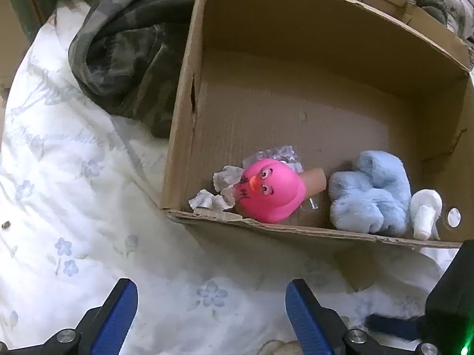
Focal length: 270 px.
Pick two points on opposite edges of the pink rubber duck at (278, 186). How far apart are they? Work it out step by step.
Actual size ≈ 4.2 cm
Endpoints: (258, 160), (295, 209)
Size in the image = √((295 − 258)² + (209 − 160)²) = 61 px
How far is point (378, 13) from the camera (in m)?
0.143
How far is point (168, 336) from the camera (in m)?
0.188
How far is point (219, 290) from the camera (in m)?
0.204
